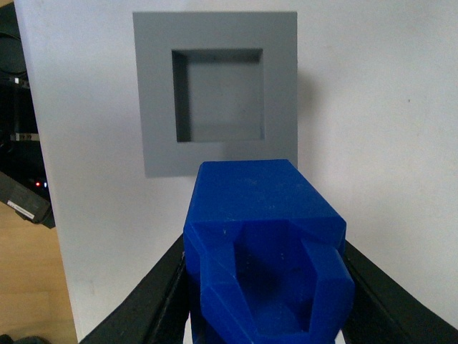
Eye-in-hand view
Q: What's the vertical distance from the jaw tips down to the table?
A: 154 mm.
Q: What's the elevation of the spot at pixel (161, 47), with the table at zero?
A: 86 mm.
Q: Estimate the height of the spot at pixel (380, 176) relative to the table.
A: 0 mm.
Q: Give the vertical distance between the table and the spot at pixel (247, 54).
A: 82 mm.
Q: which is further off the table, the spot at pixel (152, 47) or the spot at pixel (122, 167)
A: The spot at pixel (152, 47).
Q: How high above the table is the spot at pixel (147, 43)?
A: 85 mm.
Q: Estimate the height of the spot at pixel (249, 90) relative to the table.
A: 75 mm.
